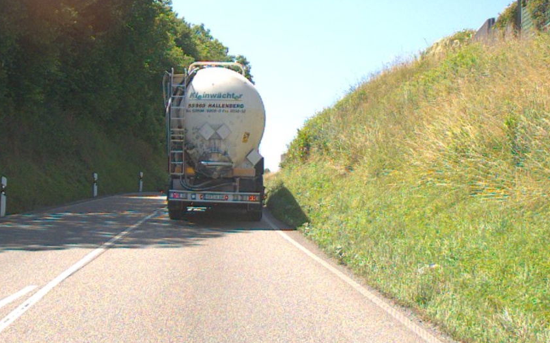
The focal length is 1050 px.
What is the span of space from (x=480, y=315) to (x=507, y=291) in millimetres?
1670

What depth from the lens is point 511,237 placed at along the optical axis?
551 inches

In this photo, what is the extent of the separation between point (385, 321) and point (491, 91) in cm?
1237

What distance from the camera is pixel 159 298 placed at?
1258 cm

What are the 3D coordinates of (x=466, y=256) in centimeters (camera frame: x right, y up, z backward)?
(259, -110, -1431)

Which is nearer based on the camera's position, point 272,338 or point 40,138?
point 272,338

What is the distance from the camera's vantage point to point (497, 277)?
12.5 m

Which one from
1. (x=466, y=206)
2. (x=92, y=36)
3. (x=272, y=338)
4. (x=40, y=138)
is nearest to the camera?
(x=272, y=338)

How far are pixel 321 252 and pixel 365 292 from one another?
6.04m

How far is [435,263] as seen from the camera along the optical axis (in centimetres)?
1469

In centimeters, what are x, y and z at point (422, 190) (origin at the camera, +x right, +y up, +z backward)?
(304, -36, -2174)

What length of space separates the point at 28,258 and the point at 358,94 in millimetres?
21127

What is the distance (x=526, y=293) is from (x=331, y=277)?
4458 mm

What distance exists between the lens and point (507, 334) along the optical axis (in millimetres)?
9334

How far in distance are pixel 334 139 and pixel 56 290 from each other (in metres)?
20.2

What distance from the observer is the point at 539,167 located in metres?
16.0

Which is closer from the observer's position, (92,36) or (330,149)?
(330,149)

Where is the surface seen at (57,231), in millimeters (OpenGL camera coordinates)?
(-4843, -1271, -23232)

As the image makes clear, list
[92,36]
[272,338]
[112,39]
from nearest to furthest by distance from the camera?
1. [272,338]
2. [92,36]
3. [112,39]

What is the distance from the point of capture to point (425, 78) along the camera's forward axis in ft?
102

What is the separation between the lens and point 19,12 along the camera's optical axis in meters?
35.6

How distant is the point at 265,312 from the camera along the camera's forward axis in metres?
11.6

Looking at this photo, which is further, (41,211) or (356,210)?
(41,211)
